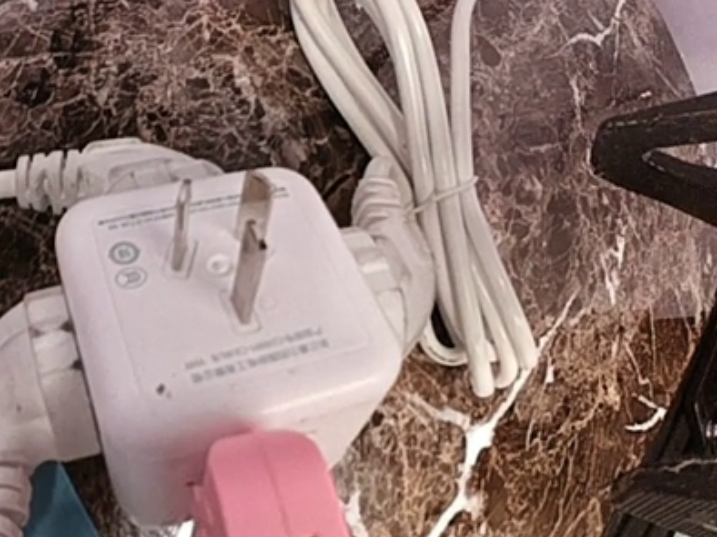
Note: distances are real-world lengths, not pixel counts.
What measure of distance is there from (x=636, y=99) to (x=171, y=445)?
1.301ft

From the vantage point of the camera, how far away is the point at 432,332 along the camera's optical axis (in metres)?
0.23

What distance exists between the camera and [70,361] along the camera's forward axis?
3.89 inches

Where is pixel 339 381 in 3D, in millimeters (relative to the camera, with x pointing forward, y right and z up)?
(107, -3, -19)

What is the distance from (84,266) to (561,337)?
237 millimetres

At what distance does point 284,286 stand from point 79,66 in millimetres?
105

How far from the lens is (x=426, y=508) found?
0.726 ft

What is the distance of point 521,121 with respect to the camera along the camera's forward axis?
0.963 feet

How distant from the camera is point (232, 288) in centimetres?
10.9

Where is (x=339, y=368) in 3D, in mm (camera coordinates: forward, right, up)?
(107, -3, -17)

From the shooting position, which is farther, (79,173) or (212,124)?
(212,124)

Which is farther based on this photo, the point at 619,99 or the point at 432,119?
the point at 619,99

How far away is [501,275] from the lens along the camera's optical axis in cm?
20.2

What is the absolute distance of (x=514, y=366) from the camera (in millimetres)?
218

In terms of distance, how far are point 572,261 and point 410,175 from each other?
128 mm

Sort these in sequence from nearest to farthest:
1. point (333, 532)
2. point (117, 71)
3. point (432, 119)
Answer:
point (333, 532)
point (117, 71)
point (432, 119)

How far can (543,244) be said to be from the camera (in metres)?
0.29

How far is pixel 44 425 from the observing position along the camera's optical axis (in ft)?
0.32

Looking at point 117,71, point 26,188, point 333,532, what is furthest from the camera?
point 117,71

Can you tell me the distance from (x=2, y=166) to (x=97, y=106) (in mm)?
34

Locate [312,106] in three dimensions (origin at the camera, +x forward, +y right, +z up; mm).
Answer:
(215, -15, 57)

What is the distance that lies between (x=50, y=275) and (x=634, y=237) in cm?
31.8

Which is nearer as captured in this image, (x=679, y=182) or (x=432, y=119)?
(x=679, y=182)
